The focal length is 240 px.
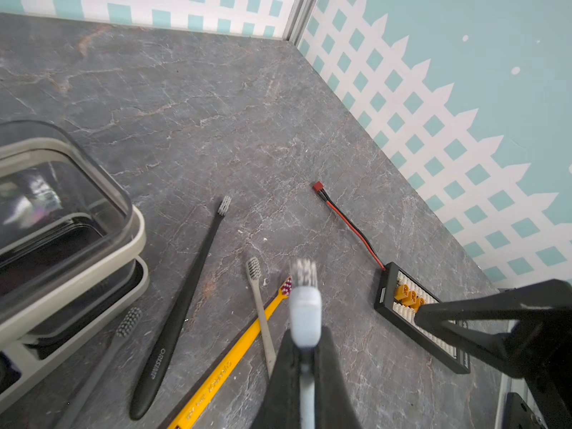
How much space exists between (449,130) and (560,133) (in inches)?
6.10

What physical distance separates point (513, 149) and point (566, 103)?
0.084 meters

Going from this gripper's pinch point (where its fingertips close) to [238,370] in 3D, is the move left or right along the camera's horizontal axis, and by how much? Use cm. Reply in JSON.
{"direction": "left", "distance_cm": 4.9}

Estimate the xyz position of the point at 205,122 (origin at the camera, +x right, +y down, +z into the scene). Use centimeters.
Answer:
(-10.8, -11.9, 33.7)

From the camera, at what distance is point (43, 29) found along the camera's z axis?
30.5 cm

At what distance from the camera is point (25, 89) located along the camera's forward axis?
26.1 cm

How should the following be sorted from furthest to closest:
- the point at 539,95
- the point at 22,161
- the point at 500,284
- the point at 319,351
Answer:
the point at 500,284 > the point at 539,95 > the point at 22,161 > the point at 319,351

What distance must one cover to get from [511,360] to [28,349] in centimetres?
30.0

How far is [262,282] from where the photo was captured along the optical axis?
0.261m

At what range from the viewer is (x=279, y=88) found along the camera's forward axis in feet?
1.490

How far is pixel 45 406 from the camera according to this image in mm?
168

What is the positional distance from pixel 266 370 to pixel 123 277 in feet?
0.458

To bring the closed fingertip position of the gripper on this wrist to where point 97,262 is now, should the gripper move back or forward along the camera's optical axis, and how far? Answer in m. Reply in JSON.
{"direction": "forward", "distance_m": 0.033}

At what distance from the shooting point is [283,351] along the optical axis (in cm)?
8.2

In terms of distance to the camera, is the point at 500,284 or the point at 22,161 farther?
the point at 500,284

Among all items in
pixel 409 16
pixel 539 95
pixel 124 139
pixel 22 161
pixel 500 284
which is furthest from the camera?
pixel 500 284

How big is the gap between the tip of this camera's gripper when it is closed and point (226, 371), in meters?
0.146

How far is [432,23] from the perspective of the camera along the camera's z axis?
1.325 ft

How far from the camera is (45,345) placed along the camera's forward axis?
0.552 ft

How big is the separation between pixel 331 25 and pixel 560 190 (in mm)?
538

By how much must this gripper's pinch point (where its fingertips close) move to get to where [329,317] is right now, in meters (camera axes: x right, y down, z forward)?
(0.042, 0.060, 0.174)

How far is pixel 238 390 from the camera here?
8.20 inches

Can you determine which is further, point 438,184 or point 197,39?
point 438,184

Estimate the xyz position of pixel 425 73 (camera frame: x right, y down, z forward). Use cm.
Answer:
(27.2, -25.6, 43.5)

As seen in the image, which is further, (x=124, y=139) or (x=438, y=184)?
(x=438, y=184)

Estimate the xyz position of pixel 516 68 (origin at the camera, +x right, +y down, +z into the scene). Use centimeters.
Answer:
(36.9, -21.8, 34.5)

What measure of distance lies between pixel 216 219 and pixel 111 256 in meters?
0.140
